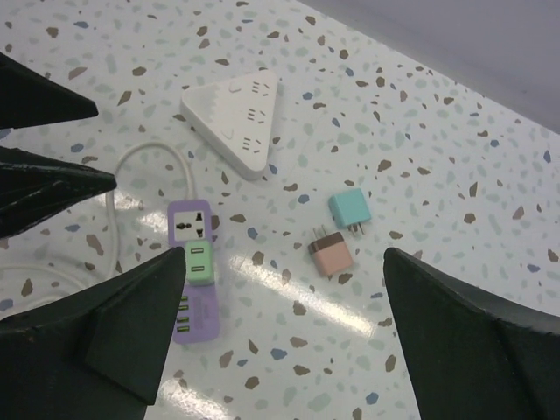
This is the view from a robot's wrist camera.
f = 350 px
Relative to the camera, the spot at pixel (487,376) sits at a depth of 7.3 centimetres.
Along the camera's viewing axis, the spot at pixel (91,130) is 43.8 centimetres out.
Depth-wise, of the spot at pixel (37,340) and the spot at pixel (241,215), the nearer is the spot at pixel (37,340).
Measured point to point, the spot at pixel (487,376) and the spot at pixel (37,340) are 9.0 centimetres apart.
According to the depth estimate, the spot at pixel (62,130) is 43.3 centimetres from the camera.
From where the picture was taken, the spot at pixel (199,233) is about 39.2 centimetres away.
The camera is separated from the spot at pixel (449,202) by 48.2 centimetres.
